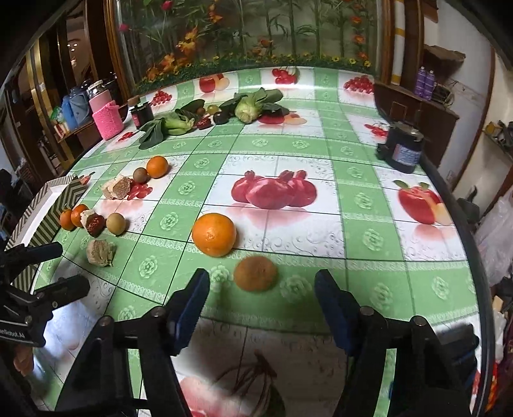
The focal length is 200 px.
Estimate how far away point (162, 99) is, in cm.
47.0
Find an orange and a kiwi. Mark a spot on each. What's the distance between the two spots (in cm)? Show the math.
Orange: at (214, 235), depth: about 13.7 cm
Kiwi: at (256, 273), depth: about 13.0 cm
Gap across the image: about 3.9 cm
Depth gap = 13.7 - 13.0 = 0.7 cm
Straight-line distance = sqrt(gap across the image^2 + depth gap^2) = sqrt(3.9^2 + 0.7^2) = 4.0 cm
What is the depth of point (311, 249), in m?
0.154
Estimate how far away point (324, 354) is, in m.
0.100
